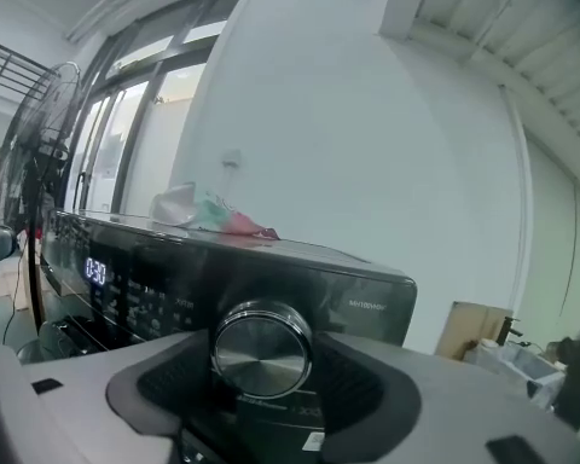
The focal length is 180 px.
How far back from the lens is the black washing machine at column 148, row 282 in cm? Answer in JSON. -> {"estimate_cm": 9.5}
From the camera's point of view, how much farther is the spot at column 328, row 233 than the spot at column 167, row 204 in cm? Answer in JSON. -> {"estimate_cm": 65.2}
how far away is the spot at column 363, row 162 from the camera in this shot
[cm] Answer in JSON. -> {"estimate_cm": 92.8}
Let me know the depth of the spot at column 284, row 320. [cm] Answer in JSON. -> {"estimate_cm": 8.4}
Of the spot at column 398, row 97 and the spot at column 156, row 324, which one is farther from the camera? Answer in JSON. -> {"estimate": "spot at column 398, row 97"}
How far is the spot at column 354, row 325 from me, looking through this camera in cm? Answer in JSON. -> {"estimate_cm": 10.0}
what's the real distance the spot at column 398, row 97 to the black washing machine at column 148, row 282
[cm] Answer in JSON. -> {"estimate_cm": 142.3}
